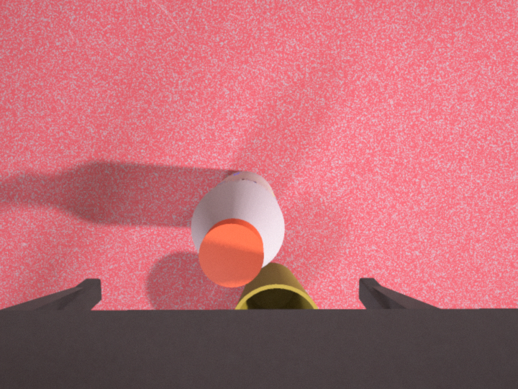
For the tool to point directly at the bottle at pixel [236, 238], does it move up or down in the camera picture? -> up
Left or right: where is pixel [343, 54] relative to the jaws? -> right
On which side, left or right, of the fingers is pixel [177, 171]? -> left
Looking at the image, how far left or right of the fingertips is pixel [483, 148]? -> right: 9.2 in
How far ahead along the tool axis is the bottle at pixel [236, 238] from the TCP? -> 0.8 in
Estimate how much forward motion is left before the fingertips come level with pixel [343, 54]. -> 7.9 in
